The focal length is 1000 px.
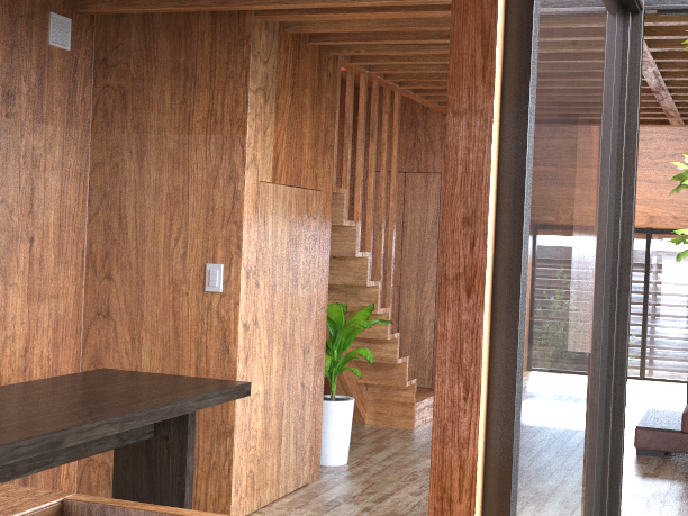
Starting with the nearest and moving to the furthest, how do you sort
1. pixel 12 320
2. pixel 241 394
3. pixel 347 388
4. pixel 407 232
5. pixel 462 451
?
pixel 462 451
pixel 241 394
pixel 12 320
pixel 347 388
pixel 407 232

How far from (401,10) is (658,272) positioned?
651 cm

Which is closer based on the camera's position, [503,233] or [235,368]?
[503,233]

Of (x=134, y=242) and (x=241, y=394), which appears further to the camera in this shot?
(x=134, y=242)

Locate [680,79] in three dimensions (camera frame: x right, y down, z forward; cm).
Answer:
(189, -101, 546)

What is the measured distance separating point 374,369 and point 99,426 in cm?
380

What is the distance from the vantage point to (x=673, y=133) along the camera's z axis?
337 inches

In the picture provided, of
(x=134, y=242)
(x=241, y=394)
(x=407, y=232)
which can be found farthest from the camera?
(x=407, y=232)

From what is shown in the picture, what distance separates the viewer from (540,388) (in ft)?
8.61

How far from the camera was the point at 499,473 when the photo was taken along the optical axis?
2.03m

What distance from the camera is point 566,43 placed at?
2.74 m

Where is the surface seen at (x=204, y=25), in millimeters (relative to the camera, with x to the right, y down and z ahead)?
(-633, -1060, 4611)

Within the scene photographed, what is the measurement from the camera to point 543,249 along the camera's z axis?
8.46 feet

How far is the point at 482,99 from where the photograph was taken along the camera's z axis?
1.99m

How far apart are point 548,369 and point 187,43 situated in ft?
8.69

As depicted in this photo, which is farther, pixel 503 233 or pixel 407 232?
pixel 407 232

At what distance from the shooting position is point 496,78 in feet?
6.51

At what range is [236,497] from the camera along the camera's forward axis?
4.60m

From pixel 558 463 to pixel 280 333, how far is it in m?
2.22

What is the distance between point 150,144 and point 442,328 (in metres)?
2.99

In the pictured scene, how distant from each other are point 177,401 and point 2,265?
1.25 metres

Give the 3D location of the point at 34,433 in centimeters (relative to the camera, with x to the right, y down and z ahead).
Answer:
(-88, 50, 295)

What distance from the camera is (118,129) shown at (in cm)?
479
